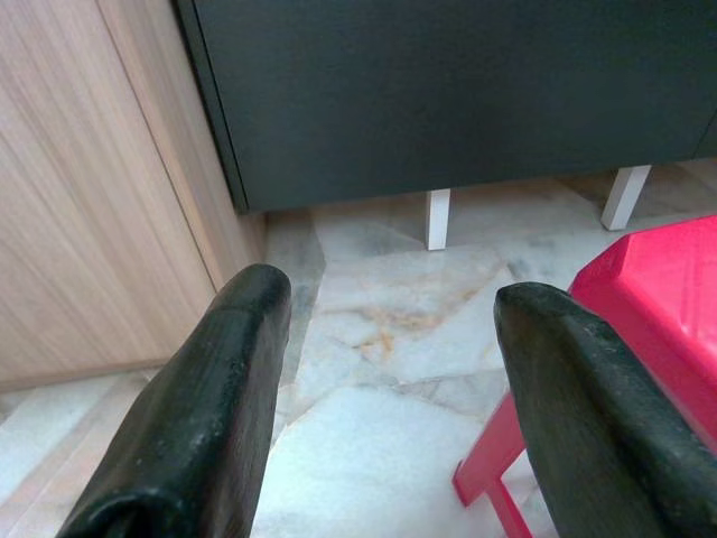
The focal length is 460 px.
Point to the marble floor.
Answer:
(370, 336)

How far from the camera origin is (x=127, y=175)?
1.526ft

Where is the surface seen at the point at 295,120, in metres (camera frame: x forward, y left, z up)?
(0.624, 0.092, 0.199)

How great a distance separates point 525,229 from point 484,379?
0.404 m

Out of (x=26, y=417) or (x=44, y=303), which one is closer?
(x=44, y=303)

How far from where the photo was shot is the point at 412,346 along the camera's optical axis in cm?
78.2

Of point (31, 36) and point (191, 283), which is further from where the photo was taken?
point (191, 283)

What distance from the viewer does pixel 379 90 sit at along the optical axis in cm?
61.4

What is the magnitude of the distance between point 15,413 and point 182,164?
552 mm

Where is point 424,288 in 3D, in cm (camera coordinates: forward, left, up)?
(88.0, -11.8, -4.3)

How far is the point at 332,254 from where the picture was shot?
96.2cm

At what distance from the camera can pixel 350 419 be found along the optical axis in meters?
0.690

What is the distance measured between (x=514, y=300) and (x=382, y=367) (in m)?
0.681

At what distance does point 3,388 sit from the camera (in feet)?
2.297

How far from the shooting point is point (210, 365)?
0.063 meters

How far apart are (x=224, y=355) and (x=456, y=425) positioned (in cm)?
66.9

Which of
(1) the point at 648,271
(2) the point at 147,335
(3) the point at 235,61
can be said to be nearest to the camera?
(1) the point at 648,271

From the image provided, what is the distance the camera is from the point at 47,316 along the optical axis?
587 millimetres
